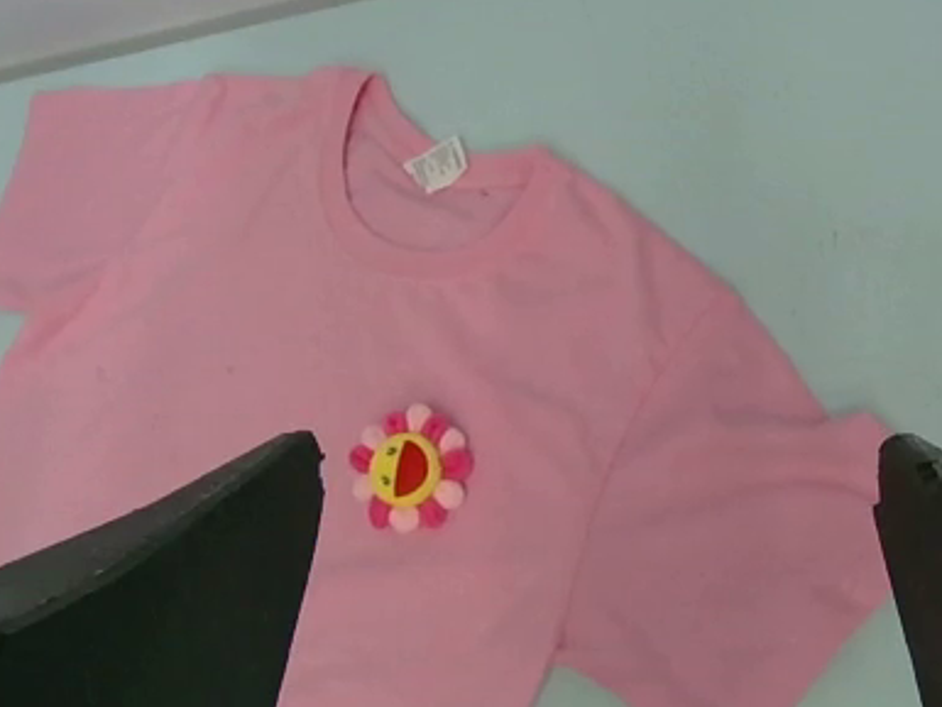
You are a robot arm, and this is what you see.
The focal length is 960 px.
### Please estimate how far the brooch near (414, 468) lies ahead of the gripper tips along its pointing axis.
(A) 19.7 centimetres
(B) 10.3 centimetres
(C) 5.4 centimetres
A

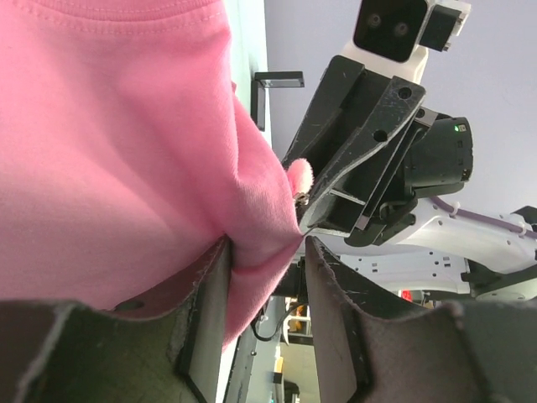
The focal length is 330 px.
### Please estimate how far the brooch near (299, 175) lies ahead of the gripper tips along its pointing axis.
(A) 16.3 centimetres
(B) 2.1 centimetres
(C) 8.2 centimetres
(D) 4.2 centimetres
B

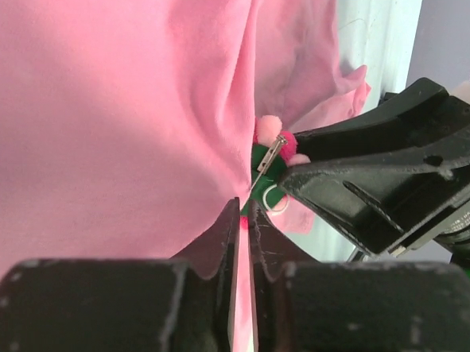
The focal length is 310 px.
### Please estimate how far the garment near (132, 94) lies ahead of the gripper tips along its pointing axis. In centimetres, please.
1.6 centimetres

